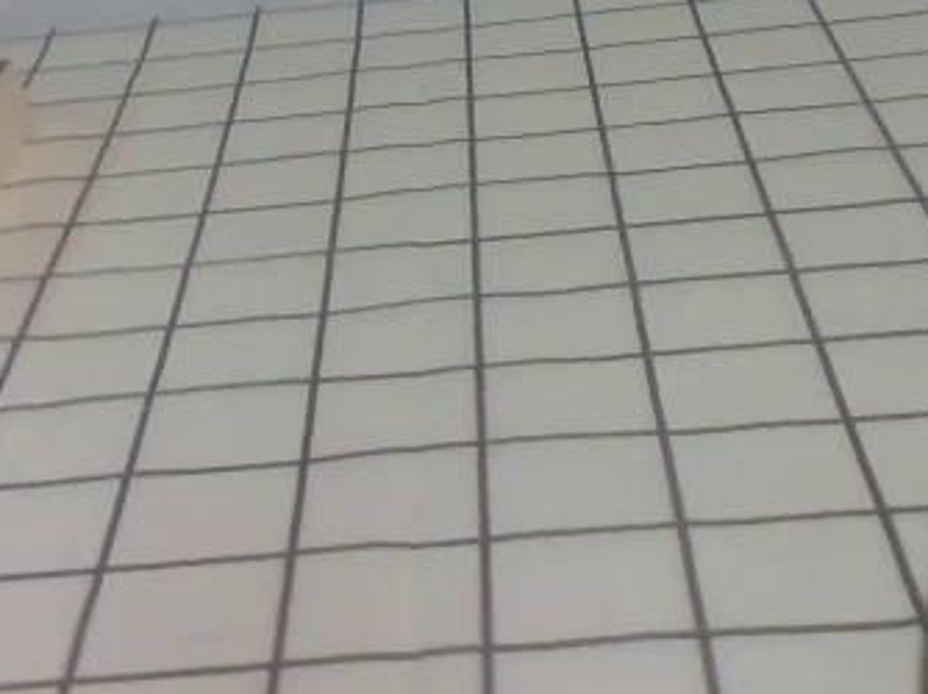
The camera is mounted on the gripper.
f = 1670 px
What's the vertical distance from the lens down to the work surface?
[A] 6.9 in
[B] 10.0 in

B

